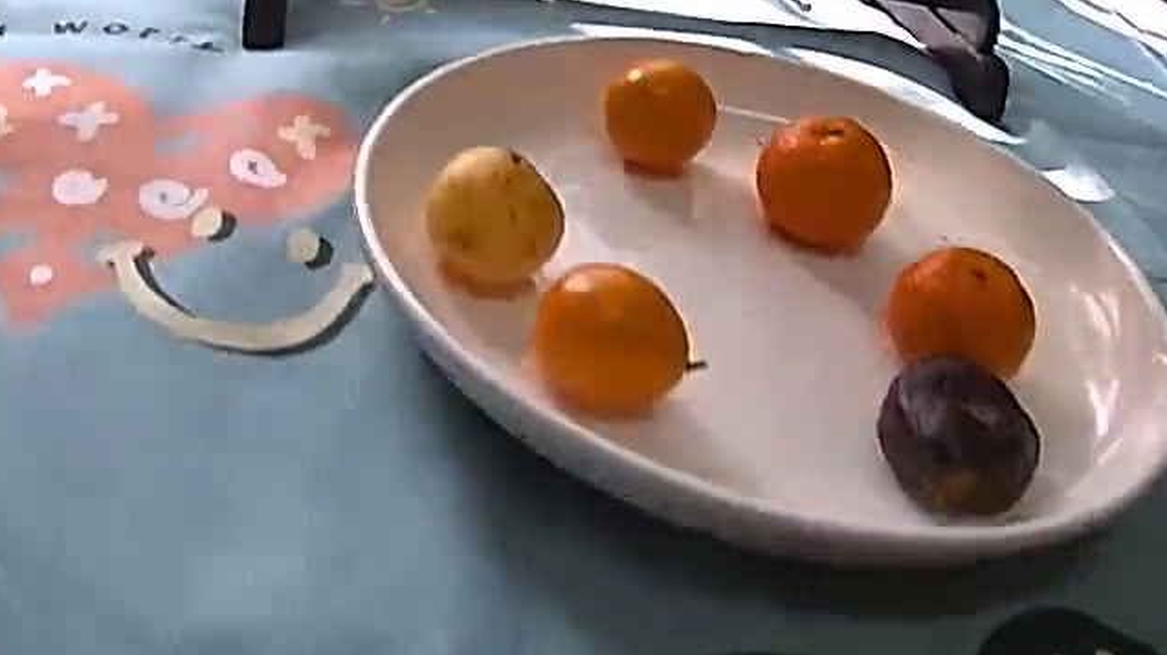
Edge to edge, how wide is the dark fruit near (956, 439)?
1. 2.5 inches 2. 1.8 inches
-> 2.
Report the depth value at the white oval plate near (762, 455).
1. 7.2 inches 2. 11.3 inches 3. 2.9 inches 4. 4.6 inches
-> 2.
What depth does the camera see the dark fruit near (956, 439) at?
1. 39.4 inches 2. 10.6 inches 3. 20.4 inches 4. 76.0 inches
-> 2.
